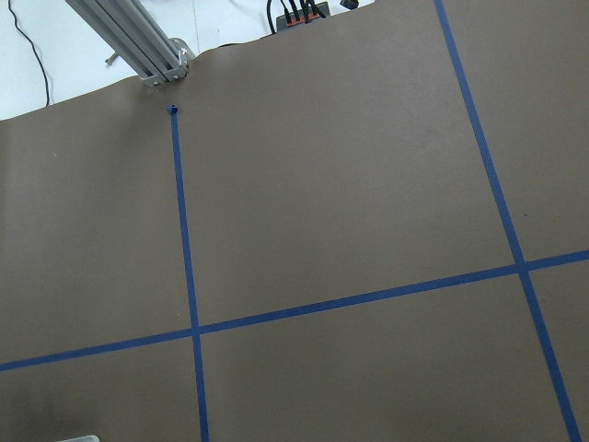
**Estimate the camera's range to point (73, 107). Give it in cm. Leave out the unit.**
68.9

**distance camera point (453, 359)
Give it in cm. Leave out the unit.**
46.5

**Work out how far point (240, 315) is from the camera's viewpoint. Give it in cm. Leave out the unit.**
53.5

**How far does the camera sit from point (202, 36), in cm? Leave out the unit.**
80.0

